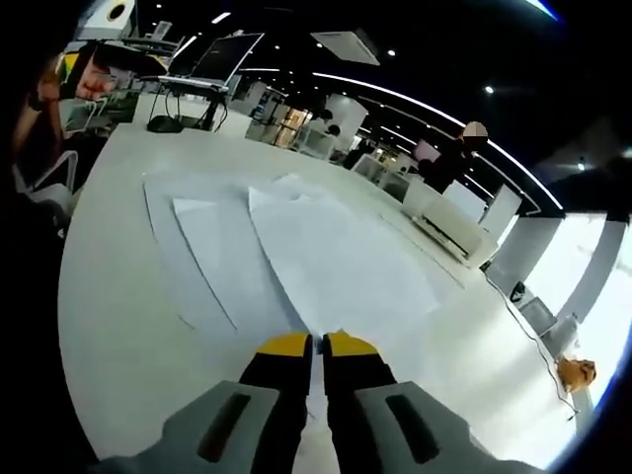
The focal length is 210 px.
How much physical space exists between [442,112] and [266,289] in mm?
4573

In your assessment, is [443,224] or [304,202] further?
[443,224]

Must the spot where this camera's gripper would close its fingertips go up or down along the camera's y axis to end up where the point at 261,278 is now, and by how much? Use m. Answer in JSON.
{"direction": "up", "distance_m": 0.027}

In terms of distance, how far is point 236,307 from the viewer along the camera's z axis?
0.12 meters

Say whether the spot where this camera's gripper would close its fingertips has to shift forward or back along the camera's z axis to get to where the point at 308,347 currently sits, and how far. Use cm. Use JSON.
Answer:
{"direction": "back", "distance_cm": 3.8}

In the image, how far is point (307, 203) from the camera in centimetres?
31.8

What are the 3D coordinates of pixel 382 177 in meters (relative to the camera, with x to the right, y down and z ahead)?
(0.916, -0.873, 2.701)

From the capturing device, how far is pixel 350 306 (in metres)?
0.17

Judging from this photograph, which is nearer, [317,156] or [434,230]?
[434,230]

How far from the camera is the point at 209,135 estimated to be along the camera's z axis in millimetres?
437

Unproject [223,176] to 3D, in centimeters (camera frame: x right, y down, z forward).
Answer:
(-13.3, -9.1, 26.6)

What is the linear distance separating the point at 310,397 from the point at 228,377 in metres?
0.04

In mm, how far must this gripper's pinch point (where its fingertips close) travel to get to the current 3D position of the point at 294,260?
75

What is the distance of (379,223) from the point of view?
0.44 meters

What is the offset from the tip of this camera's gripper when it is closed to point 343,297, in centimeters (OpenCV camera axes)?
(1.1, -0.6, 4.4)

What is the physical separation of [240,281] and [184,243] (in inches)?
2.14

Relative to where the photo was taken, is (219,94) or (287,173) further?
(219,94)

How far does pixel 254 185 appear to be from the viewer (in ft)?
0.94

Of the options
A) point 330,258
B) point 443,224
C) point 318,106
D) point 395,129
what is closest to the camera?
point 330,258

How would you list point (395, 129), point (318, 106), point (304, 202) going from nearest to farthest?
point (304, 202)
point (318, 106)
point (395, 129)

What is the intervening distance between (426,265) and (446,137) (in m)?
5.53

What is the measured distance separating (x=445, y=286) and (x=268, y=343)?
353mm

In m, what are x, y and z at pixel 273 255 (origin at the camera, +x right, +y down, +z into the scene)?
(-0.037, 0.013, 0.175)

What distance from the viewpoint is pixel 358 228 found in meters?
0.34

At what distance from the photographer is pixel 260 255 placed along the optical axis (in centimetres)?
16.8

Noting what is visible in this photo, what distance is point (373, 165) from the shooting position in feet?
8.84
